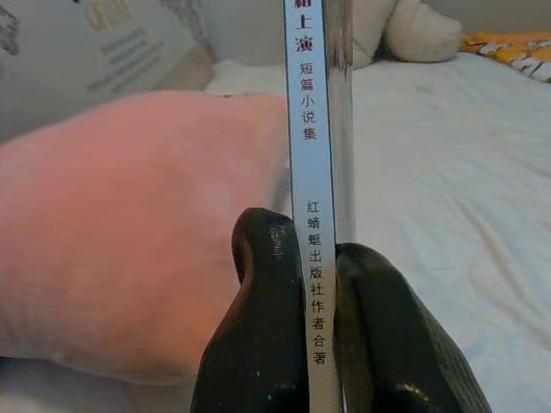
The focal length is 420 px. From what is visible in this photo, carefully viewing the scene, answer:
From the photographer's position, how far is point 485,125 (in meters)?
0.703

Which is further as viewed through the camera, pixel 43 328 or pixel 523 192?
pixel 523 192

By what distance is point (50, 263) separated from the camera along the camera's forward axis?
247mm

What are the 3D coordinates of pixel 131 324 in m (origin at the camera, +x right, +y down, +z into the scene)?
(-0.079, 0.065, 0.232)

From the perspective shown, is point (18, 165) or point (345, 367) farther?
point (18, 165)

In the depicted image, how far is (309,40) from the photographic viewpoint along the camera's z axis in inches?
3.47

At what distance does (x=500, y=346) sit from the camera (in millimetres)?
305

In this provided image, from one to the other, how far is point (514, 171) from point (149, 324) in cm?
50.4

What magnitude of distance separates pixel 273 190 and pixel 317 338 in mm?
313

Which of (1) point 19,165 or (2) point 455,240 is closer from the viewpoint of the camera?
(1) point 19,165

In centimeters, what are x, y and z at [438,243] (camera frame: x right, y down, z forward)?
(16.1, 3.7, 41.5)

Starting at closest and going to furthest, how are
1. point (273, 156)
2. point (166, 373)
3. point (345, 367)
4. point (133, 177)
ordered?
point (345, 367) → point (166, 373) → point (133, 177) → point (273, 156)

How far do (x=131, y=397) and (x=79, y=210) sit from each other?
132 millimetres

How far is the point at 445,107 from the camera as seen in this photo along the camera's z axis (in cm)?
79.2

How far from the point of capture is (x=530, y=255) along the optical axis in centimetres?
39.1

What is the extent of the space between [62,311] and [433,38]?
1.095m

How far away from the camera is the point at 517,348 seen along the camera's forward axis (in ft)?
0.993

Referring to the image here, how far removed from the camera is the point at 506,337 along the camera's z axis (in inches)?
12.22

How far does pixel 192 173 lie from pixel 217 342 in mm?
261

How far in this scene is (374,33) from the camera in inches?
43.57

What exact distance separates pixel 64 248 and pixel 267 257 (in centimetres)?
21.0

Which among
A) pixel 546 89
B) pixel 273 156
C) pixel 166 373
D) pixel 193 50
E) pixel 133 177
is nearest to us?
pixel 166 373

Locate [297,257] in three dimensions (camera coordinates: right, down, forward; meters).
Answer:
(0.004, 0.010, 0.083)
